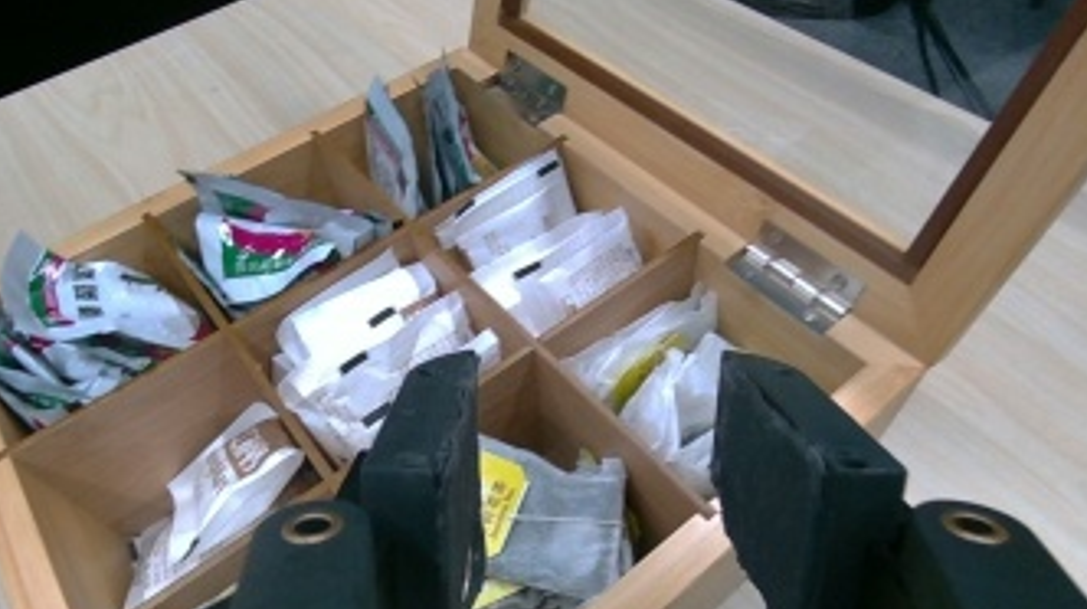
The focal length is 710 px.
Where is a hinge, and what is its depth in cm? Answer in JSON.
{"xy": [780, 266], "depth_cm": 22.7}
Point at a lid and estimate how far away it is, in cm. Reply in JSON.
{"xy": [813, 152], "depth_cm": 37.2}
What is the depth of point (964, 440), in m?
0.271
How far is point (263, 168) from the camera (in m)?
0.273
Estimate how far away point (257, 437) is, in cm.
22.7
